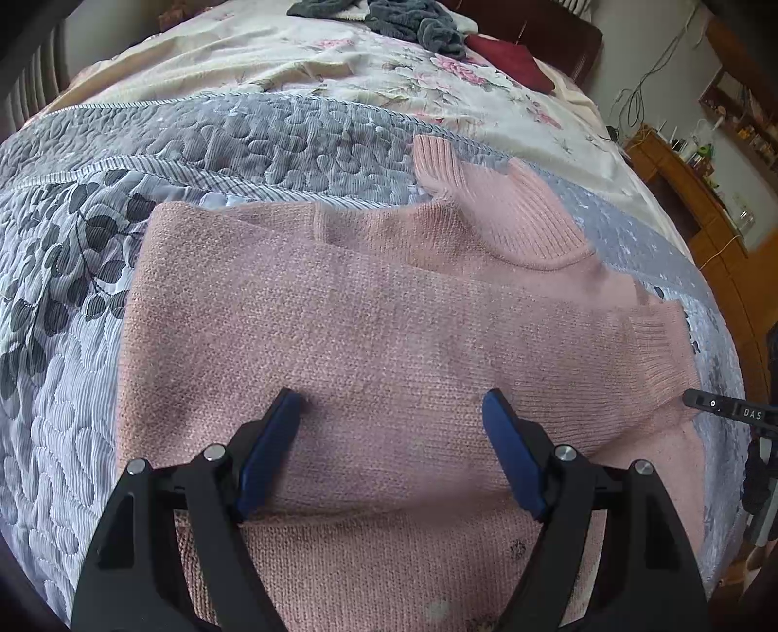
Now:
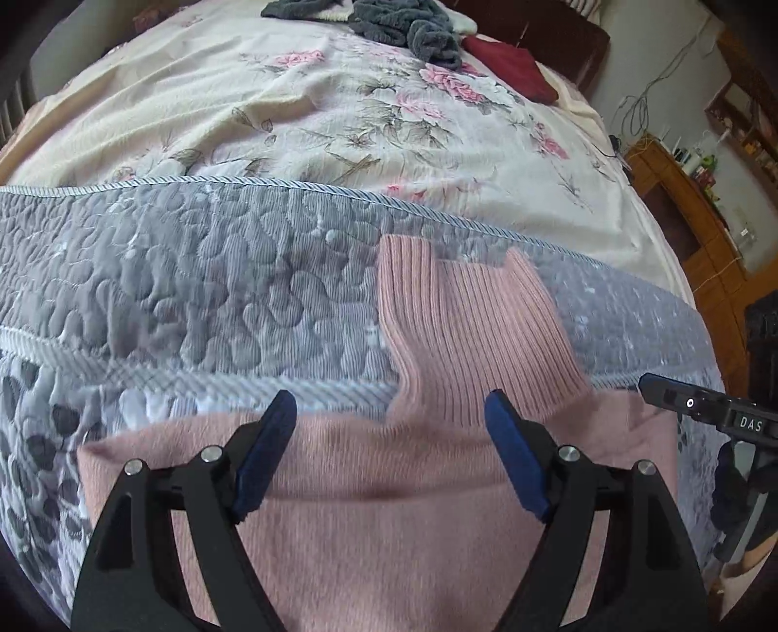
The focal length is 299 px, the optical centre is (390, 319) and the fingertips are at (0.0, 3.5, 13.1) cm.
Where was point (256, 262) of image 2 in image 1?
[328, 131]
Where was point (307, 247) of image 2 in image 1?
[363, 131]
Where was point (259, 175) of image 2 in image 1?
[322, 96]
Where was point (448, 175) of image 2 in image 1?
[459, 114]
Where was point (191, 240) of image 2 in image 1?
[280, 115]
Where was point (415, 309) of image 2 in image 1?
[443, 175]
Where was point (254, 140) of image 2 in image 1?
[311, 84]
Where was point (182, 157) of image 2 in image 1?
[261, 83]
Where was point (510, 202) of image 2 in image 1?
[510, 137]
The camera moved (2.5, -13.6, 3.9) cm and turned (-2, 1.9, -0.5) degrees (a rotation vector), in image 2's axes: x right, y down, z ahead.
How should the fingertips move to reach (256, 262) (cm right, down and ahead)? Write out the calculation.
Match in image 1: (328, 131)
Lens distortion: too large to triangulate
Depth ~ 17.4 cm
Right of the camera ~ -8.5 cm
Down from the camera ~ -3.6 cm
From the fingertips = (right, down, depth) - fingertips = (-8.5, -3.6, 17.4) - (0.0, 3.5, 13.1) = (-8.5, -7.1, 4.3) cm
Between the fingers? no
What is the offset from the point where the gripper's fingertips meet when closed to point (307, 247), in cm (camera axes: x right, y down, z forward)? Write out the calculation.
Match in image 1: (363, 131)
Lens distortion: too large to triangulate
Depth ~ 19.3 cm
Right of the camera ~ -5.7 cm
Down from the camera ~ -4.9 cm
From the fingertips = (right, down, depth) - fingertips = (-5.7, -4.9, 19.3) - (0.0, 3.5, 13.1) = (-5.7, -8.4, 6.2) cm
Between the fingers? no
